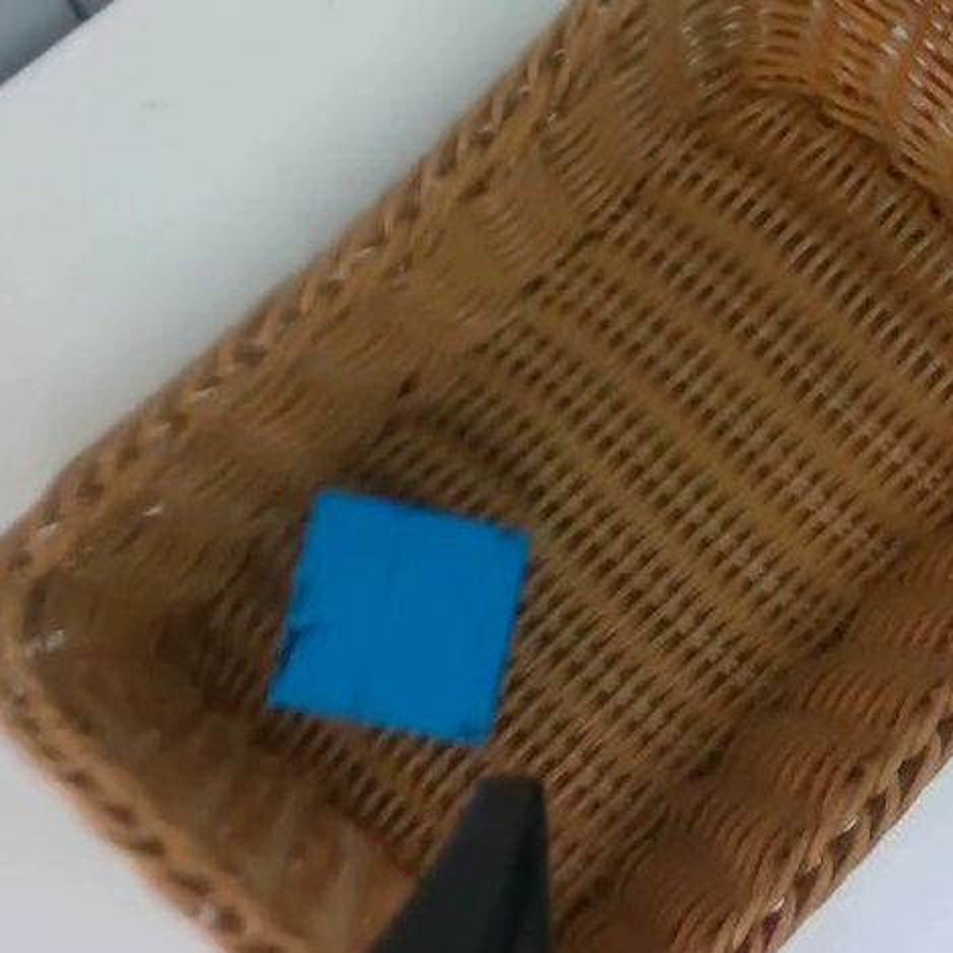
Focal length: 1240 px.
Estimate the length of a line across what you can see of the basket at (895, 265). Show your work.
True span ≈ 18.1 cm
Opposite edges: (370, 209), (935, 774)
Span in the image = sqrt((935 - 370)^2 + (774 - 209)^2) = 799 px
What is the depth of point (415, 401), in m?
0.330
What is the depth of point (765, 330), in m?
0.339
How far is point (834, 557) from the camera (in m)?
0.336
